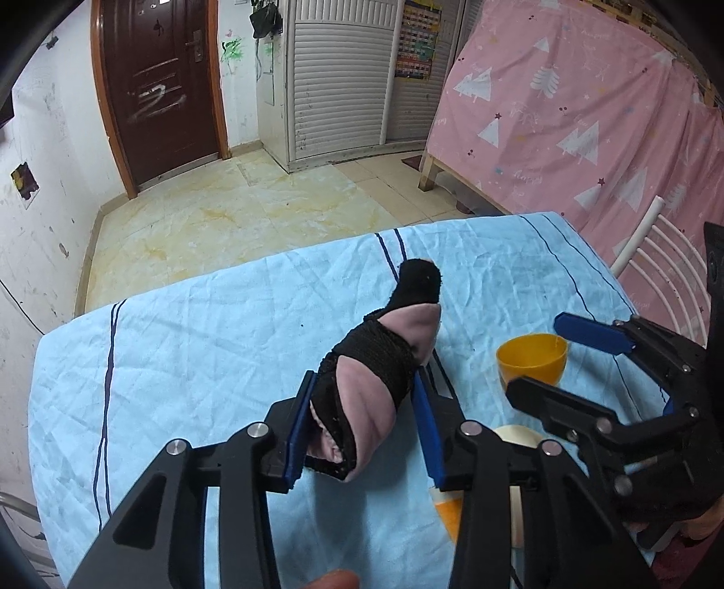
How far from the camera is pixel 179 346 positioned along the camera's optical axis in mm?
136

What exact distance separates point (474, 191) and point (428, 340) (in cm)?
159.6

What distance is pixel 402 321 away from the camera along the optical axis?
113mm

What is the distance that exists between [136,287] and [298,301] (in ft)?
4.565

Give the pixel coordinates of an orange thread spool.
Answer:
(448, 517)

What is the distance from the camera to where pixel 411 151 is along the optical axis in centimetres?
201.8

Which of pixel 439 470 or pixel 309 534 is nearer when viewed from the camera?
pixel 439 470

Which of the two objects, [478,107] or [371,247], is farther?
[478,107]

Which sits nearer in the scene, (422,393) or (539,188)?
(422,393)

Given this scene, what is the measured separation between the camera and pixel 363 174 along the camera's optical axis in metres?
1.696

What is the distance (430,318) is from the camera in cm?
11.6

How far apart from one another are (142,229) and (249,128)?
1136mm

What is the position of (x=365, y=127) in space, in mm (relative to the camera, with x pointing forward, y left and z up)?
(1658, -16, 1279)

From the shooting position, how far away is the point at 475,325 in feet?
0.542

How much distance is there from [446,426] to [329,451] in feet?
0.137

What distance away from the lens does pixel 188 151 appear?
156.0 cm

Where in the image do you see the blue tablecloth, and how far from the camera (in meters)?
(204, 345), 0.139 meters

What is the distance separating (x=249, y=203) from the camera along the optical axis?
4.695ft

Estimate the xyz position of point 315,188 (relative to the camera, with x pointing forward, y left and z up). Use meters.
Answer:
(1.549, 0.289, 0.724)
